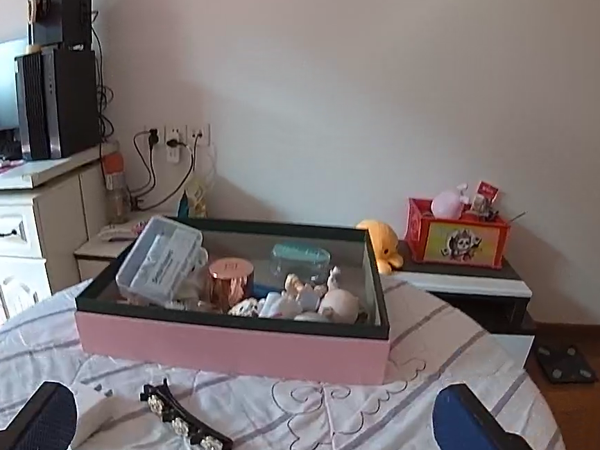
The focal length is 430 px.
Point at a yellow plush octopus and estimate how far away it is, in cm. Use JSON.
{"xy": [388, 238], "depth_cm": 124.3}
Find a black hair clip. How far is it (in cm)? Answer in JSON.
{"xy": [161, 400], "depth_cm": 31.7}
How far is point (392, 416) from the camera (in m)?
0.31
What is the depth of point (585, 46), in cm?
108.0
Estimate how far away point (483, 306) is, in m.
1.24
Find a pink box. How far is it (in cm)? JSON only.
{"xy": [261, 347], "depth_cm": 34.8}
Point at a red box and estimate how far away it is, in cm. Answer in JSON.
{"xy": [469, 240], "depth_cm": 126.0}
